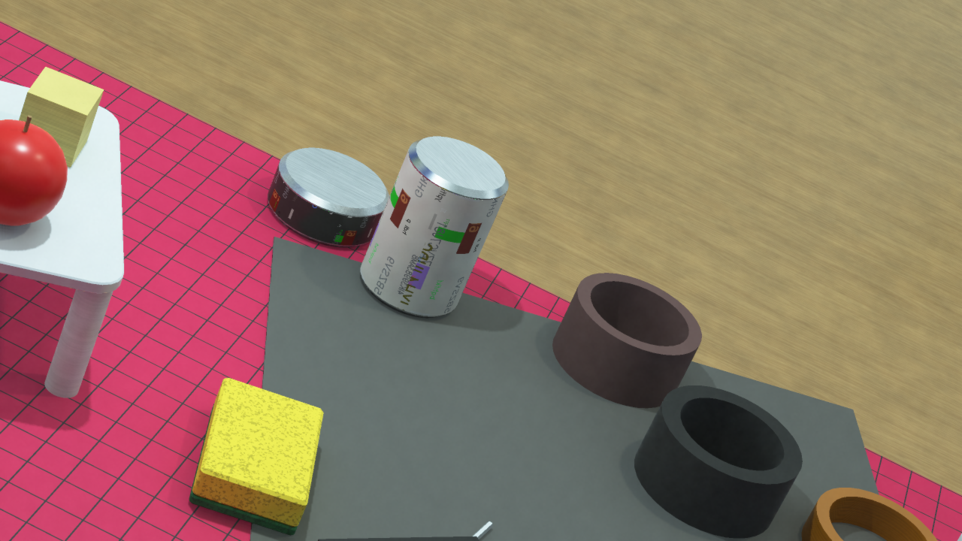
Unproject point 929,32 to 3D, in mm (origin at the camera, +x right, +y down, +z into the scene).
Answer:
(868, -461, 4391)

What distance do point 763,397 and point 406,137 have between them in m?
1.608

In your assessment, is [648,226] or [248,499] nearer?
[248,499]

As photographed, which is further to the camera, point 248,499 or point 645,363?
point 645,363

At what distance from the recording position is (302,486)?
1339 millimetres

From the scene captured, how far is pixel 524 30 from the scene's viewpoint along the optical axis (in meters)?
3.693

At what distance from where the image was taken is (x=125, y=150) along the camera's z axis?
64.61 inches

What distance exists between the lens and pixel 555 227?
3.169 metres

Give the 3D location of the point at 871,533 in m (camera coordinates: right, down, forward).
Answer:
(0.272, 0.183, 1.578)

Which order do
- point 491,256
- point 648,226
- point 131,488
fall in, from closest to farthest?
point 131,488
point 491,256
point 648,226

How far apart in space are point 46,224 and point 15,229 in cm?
2.3

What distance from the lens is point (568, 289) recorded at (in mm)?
3036

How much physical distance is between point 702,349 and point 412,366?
5.037 ft

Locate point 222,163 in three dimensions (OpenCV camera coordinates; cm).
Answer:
(-19.1, -7.9, 167.7)

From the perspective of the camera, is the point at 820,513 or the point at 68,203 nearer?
the point at 68,203

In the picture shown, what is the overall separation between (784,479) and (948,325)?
193.0 cm

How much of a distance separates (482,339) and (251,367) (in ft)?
0.652

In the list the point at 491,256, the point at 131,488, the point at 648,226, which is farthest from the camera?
the point at 648,226

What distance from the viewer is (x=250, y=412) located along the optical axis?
54.40 inches

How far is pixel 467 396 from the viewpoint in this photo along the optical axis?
1.534 m

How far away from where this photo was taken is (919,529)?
155.8 centimetres

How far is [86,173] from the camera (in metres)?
1.414

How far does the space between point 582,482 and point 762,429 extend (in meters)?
0.141
